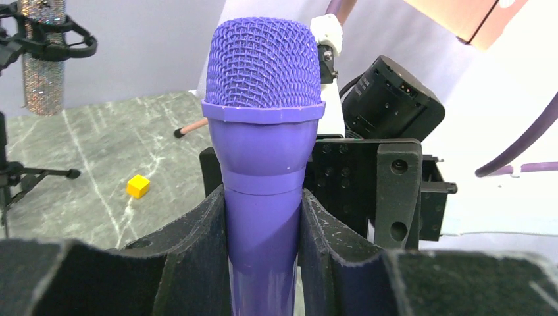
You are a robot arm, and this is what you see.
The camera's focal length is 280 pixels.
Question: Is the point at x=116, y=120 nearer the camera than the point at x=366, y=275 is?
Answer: No

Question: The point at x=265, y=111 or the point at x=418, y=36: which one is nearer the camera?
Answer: The point at x=265, y=111

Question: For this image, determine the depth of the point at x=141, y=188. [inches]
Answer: 18.7 in

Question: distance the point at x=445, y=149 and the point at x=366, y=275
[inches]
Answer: 24.7 in

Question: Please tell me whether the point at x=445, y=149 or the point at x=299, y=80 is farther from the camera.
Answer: The point at x=445, y=149

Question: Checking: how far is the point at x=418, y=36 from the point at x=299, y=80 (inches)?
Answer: 21.9 in

